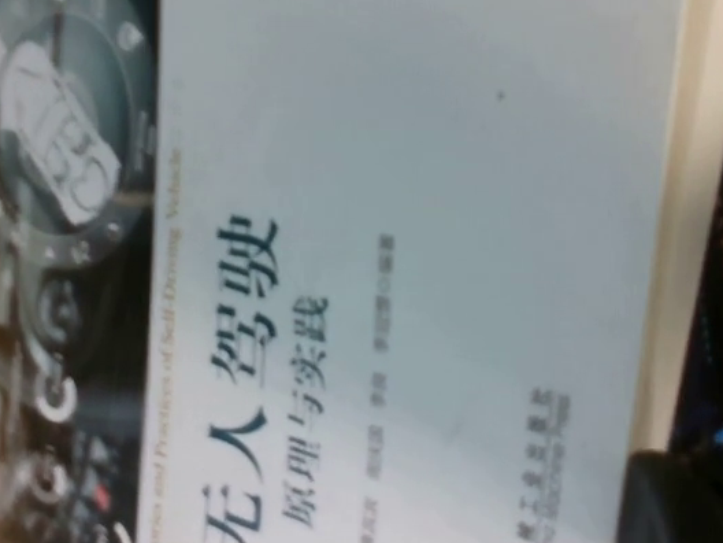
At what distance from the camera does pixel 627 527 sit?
0.114 meters

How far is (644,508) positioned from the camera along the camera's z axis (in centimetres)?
10.6

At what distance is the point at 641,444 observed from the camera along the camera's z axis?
4.53 inches

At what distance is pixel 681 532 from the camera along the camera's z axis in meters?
0.092

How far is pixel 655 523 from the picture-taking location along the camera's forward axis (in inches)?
3.92
